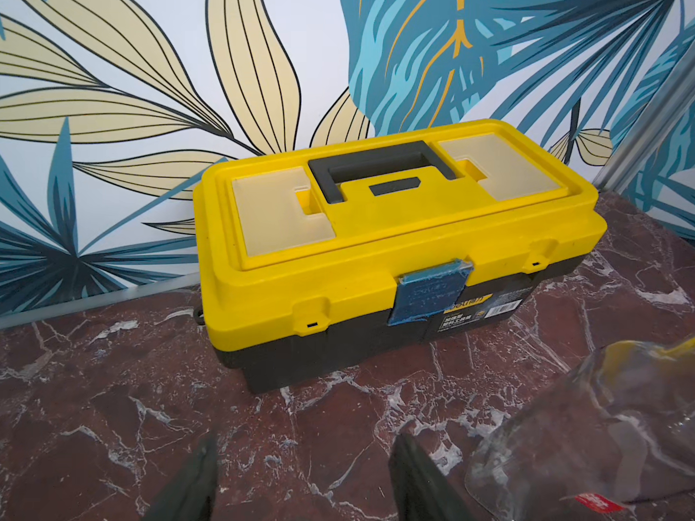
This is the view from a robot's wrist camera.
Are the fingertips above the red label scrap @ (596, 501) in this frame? yes
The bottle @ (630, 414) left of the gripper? no
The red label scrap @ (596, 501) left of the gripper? no
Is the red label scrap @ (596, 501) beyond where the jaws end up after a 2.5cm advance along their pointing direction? yes
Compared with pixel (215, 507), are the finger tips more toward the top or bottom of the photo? top
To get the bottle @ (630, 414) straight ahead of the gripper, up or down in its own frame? down
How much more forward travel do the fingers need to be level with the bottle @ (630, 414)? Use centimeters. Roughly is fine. 5cm
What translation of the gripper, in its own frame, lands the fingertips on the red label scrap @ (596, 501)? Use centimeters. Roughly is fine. 17cm to the right, 12cm down, 5cm forward
